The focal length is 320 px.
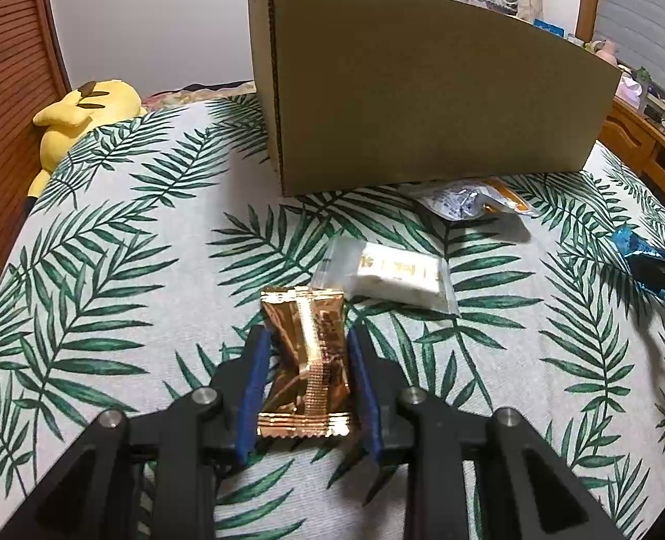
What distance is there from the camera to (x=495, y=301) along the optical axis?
0.149 metres

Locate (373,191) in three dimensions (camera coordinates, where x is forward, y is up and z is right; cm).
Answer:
(19.8, 4.9, 2.7)

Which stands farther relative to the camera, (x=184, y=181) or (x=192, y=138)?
(x=192, y=138)

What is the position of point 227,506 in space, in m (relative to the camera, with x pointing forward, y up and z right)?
(0.086, -0.085, -0.035)

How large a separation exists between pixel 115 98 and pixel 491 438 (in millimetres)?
1038

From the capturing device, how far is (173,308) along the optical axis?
0.137 m

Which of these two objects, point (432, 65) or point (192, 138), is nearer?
point (432, 65)

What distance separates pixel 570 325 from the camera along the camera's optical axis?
140mm

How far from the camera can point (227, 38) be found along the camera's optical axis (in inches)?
55.09

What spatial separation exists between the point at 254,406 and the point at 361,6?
163 mm

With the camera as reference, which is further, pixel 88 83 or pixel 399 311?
pixel 88 83

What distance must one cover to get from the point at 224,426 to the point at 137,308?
0.311 feet

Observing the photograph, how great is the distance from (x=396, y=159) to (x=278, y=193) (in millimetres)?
76

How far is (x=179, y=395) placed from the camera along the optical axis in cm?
11.2

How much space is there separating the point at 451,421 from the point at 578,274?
0.165 m

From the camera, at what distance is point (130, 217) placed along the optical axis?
174mm

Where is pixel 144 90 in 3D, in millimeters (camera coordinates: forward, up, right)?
(1447, 1070, -1111)

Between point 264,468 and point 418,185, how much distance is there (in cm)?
18.6

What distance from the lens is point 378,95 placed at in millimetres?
149

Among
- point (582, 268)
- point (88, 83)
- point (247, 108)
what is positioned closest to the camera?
point (582, 268)

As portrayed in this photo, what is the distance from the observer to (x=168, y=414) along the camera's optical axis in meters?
0.067

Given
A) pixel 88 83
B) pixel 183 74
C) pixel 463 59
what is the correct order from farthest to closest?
pixel 183 74 → pixel 88 83 → pixel 463 59

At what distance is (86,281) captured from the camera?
0.141m
